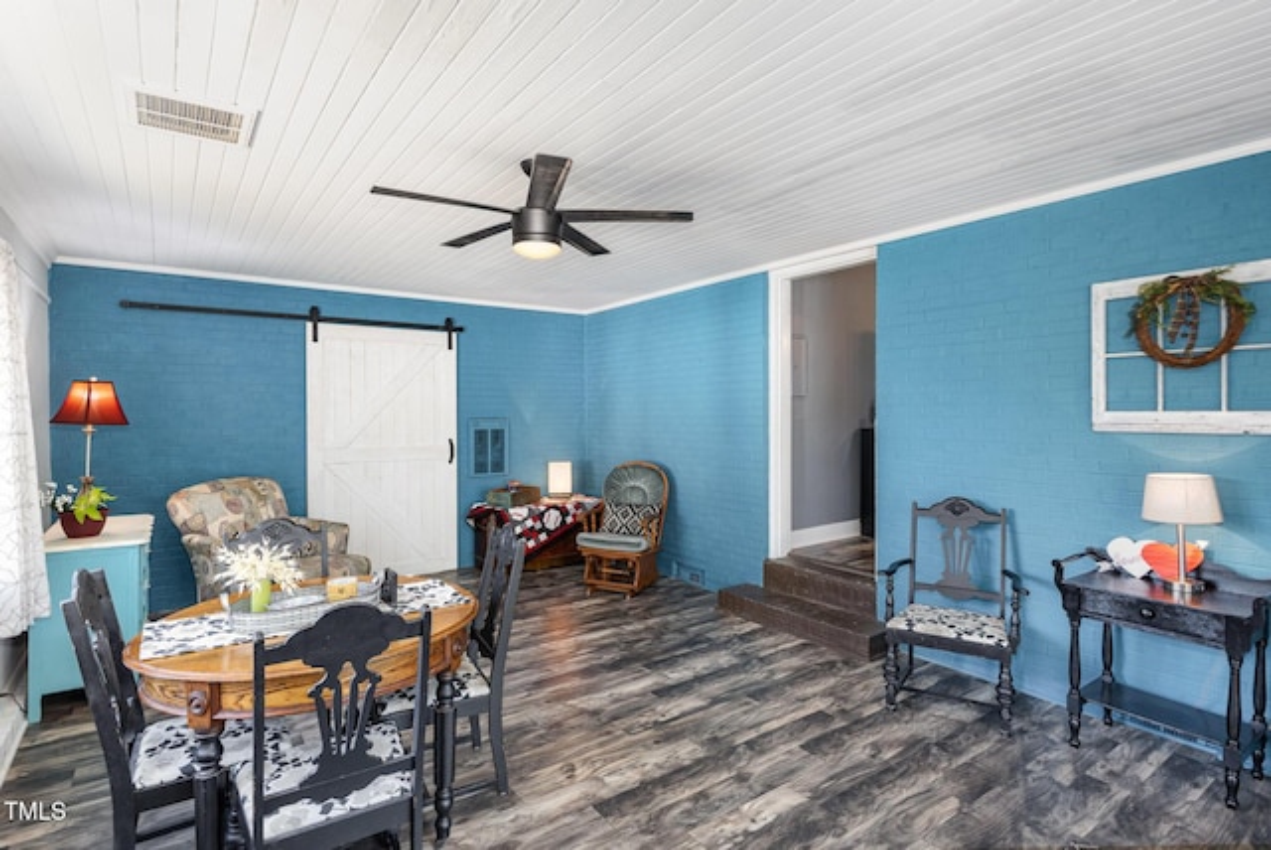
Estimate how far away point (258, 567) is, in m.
2.395
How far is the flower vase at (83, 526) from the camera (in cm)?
355.5
